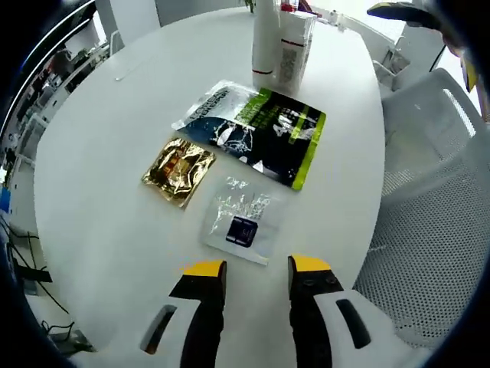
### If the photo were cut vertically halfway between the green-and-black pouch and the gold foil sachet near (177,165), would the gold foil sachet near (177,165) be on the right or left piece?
left

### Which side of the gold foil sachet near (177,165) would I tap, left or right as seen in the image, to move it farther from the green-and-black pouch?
right

